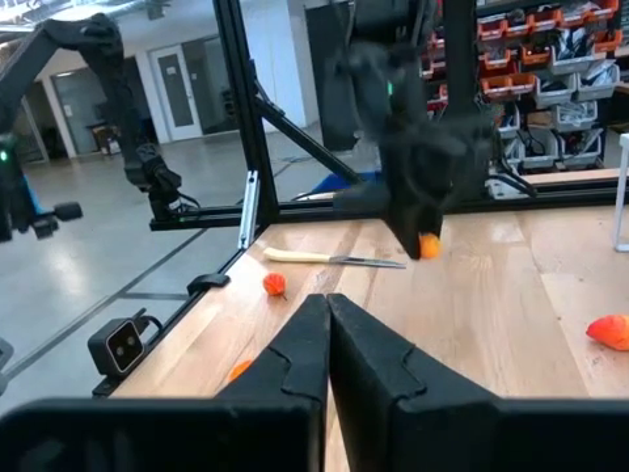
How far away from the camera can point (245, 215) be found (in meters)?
0.750

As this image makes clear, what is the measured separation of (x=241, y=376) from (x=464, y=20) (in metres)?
0.680

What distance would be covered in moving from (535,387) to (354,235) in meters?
0.389

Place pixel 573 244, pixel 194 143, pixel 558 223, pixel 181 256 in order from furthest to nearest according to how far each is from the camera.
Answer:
pixel 194 143 → pixel 181 256 → pixel 558 223 → pixel 573 244

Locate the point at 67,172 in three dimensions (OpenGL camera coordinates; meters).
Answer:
(-3.001, 0.771, -4.880)

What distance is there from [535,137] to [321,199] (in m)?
1.799

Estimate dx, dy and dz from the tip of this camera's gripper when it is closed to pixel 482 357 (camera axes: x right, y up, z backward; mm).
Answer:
(147, -89, -277)

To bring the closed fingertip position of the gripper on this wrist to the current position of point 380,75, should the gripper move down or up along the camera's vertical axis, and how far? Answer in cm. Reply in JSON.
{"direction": "up", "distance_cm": 15.4}

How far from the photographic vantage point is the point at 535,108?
214.6 cm

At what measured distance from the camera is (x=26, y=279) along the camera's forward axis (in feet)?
9.796

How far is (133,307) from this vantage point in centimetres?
234.9

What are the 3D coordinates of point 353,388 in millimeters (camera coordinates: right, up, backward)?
(7, -28, -78)

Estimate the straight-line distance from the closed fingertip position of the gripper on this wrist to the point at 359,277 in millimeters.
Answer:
459

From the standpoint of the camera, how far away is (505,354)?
0.386 m

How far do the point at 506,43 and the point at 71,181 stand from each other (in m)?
4.778

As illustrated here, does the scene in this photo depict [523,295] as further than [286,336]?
Yes

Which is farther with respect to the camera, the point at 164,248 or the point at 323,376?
the point at 164,248

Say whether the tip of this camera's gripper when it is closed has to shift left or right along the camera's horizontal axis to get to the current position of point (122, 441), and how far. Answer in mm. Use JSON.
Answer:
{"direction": "left", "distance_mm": 18}

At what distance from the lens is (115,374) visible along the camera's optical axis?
41.9cm

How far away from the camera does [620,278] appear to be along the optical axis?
1.545 feet

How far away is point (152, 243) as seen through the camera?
10.822 feet

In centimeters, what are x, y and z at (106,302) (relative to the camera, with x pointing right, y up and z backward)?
(-125.7, -40.1, -244.7)

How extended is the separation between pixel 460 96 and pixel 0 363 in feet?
4.516

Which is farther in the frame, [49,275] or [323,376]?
[49,275]

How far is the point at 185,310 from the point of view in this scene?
55.0 cm

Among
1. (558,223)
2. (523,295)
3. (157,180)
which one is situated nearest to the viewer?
(523,295)

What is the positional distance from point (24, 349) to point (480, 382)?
2.433 meters
